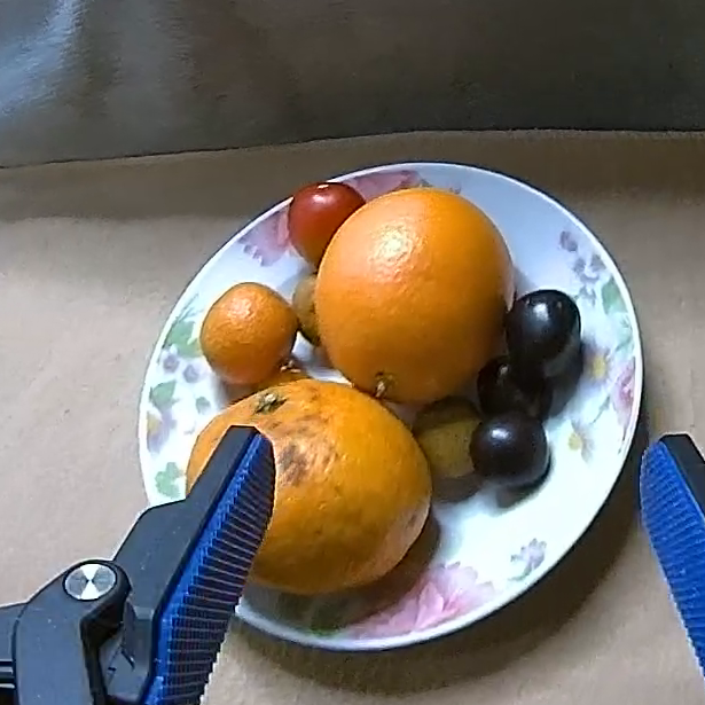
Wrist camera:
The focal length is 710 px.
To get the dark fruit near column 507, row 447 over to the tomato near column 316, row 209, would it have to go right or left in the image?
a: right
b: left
b
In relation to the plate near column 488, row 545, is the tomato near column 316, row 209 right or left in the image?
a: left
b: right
a
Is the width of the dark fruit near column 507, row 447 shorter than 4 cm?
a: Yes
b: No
a
